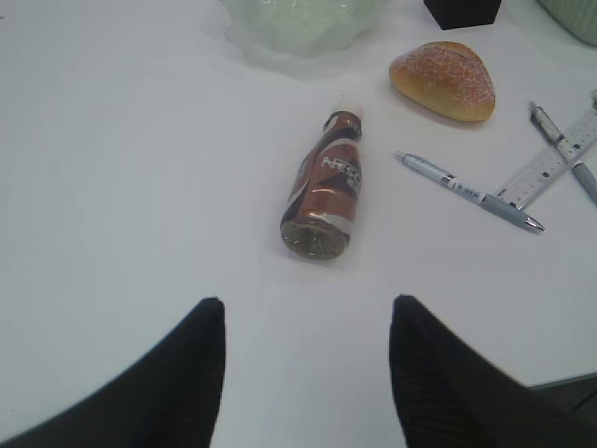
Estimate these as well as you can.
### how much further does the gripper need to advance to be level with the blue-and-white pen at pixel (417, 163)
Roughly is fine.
around 33 centimetres

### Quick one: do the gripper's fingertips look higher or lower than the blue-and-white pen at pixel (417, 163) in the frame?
lower

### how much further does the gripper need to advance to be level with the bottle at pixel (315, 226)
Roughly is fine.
around 22 centimetres

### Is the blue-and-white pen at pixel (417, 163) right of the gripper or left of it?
right

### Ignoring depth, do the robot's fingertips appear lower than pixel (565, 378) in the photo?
no

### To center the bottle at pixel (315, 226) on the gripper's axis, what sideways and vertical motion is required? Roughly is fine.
right: 1 centimetre, down: 7 centimetres

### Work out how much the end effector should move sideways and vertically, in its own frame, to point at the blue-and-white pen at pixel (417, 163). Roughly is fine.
right: 11 centimetres, down: 5 centimetres

